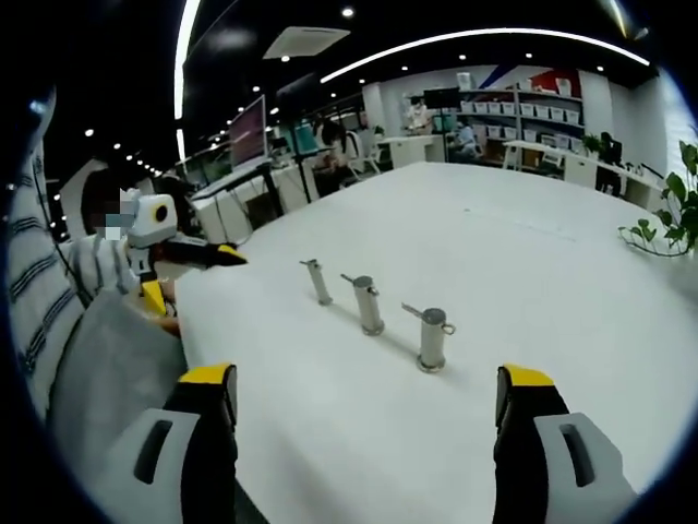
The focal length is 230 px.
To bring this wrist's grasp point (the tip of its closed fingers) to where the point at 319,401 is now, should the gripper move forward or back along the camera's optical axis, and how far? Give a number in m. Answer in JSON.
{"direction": "forward", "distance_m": 0.058}

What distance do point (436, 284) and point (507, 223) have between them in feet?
0.828

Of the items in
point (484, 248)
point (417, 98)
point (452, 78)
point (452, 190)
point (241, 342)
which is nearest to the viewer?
point (241, 342)

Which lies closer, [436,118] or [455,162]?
[436,118]

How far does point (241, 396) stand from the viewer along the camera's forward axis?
0.630 ft

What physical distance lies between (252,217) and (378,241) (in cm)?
194.2

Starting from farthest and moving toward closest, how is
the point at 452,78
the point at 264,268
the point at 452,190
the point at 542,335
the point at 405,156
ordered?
the point at 452,78
the point at 405,156
the point at 452,190
the point at 264,268
the point at 542,335

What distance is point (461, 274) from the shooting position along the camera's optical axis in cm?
29.6

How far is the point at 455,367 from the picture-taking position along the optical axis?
188 millimetres

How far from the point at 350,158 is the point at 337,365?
7.882 ft

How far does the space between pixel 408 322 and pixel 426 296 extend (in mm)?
49

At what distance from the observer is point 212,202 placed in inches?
66.25

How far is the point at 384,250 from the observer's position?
388mm

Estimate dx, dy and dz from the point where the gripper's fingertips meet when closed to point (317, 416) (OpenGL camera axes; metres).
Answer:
(-0.041, -0.068, -0.045)

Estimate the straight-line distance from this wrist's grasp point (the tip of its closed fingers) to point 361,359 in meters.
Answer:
0.096

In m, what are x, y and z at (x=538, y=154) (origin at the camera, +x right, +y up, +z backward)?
(3.349, 2.129, -3.013)

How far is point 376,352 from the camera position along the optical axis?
0.222m

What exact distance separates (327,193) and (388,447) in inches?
99.23

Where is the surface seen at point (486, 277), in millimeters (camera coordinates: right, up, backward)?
(170, -14, -279)

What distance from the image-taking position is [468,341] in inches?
8.17

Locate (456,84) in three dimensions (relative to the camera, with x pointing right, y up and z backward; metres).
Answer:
(2.080, 3.953, -3.528)

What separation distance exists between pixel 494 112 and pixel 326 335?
17.501 feet

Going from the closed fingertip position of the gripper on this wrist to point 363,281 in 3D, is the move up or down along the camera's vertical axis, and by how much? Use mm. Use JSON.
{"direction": "up", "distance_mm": 49}

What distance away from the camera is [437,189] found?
63.7cm

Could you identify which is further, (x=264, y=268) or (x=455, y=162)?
(x=455, y=162)

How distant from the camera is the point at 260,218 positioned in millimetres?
2058

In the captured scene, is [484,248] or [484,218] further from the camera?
[484,218]
